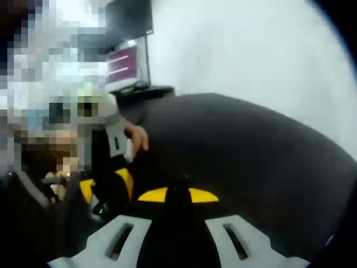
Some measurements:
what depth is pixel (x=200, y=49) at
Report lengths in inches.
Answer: 26.8
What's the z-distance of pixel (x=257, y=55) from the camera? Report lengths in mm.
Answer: 351
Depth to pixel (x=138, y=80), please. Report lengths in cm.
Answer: 57.4
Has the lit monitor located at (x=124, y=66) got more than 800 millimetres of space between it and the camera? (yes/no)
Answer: no
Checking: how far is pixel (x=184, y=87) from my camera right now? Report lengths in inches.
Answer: 42.8
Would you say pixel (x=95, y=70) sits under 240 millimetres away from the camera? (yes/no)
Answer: no
